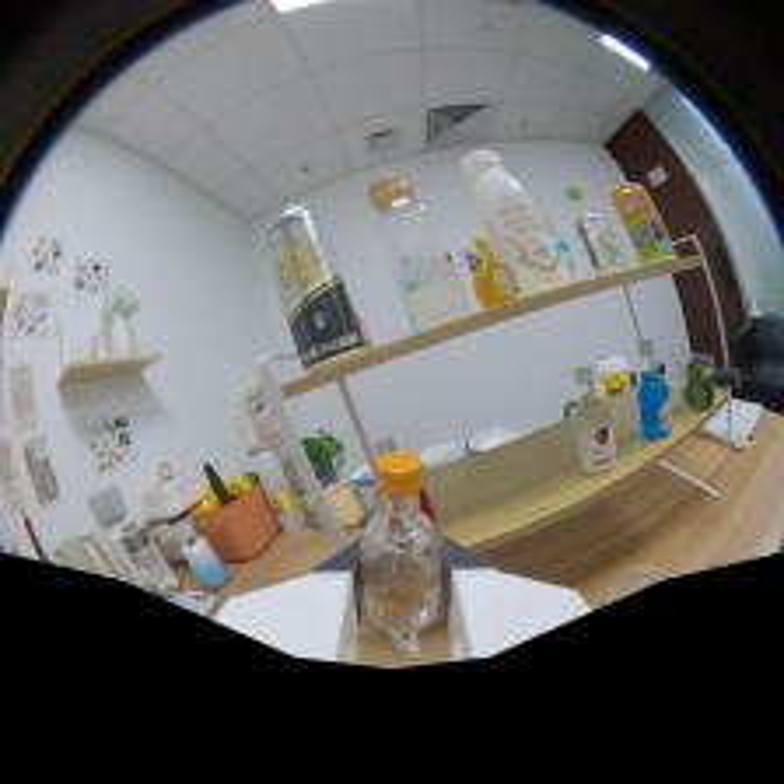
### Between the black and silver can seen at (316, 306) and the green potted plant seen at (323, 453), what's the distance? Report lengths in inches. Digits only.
50.9

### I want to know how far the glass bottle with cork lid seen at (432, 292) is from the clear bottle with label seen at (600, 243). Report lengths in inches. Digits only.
6.7

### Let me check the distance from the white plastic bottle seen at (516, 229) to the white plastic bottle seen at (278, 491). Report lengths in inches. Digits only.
28.5

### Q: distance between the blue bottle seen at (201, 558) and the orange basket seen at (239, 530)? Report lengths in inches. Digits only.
4.9

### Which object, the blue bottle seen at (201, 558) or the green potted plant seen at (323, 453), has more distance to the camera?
green potted plant

